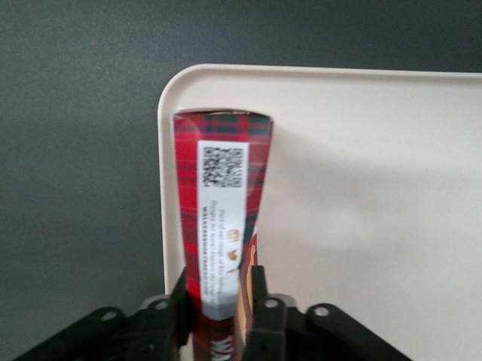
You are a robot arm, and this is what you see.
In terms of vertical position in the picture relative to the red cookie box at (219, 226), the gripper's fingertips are further down.
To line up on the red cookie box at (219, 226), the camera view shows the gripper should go up.
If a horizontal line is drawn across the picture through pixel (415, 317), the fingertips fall above it.
